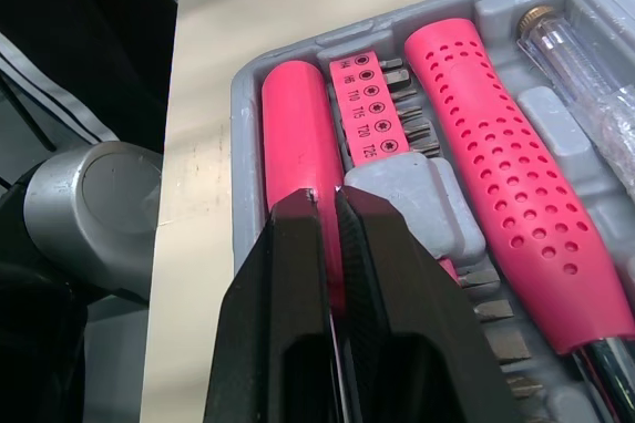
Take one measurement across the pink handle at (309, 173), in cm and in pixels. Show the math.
Real size ≈ 2.2 cm
Edge pixels: (265, 176), (343, 172)
Size in pixels = √((343 - 265)² + (176 - 172)²) = 78 px
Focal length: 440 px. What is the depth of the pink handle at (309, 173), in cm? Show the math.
Distance from the camera = focal length · real size / size in pixels = 440 · 2.2 / 78 = 12.4 cm
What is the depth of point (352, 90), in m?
0.139
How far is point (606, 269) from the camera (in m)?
0.087
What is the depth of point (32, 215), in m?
0.250
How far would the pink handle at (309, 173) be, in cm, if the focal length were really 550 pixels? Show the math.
Distance from the camera = focal length · real size / size in pixels = 550 · 2.2 / 78 = 15.5 cm
